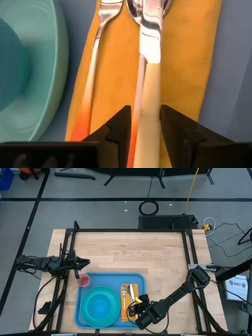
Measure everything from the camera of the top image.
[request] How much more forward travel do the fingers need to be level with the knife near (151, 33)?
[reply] 30 millimetres
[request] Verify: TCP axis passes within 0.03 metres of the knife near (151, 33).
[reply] No
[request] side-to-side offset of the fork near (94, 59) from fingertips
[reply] 46 millimetres left
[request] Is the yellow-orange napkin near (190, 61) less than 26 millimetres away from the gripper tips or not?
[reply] No
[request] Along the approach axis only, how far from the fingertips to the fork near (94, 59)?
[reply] 46 millimetres
